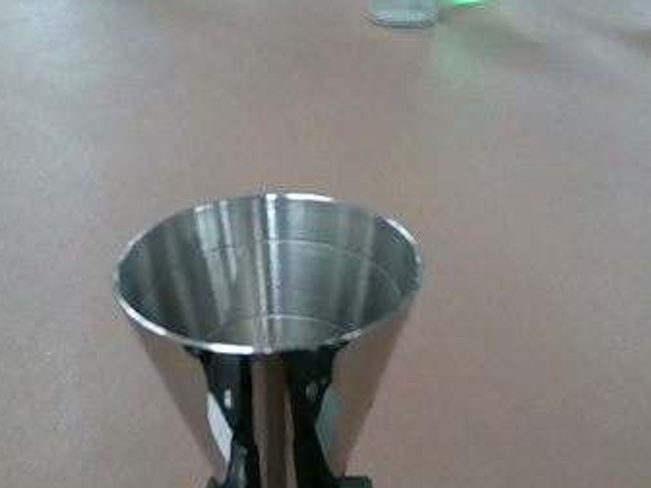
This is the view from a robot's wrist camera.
* **spatial distance the spot at (498,351) to the spot at (591,70) (cm):** 40
* **Euclidean distance the spot at (371,465) to the spot at (448,217) (cm):** 17
* **the spot at (591,70) distance to camera (cm):** 60
* **distance the spot at (130,413) to the spot at (442,409) (cm):** 10
* **the spot at (498,351) z-depth (cm):** 28
* **the spot at (347,337) depth from viewpoint (cm):** 10
* **camera-to-spot at (130,413) distance (cm):** 25
